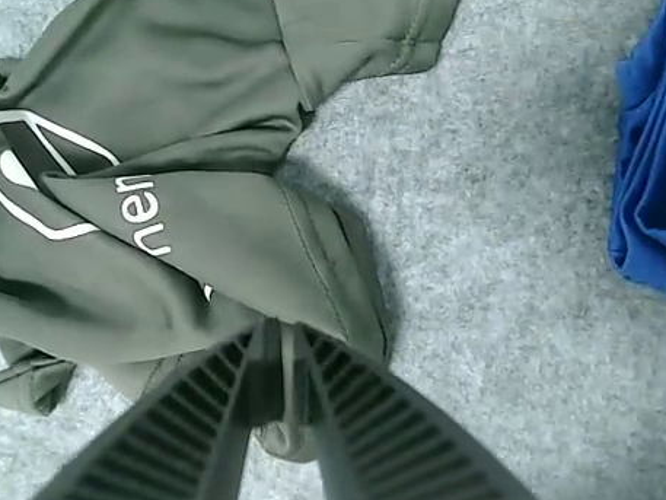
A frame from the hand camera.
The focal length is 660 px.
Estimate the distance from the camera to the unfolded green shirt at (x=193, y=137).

Looks like 23.2 centimetres.

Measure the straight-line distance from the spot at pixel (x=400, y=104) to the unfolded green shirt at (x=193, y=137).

That's roughly 7.4 centimetres.

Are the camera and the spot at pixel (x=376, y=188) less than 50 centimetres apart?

yes

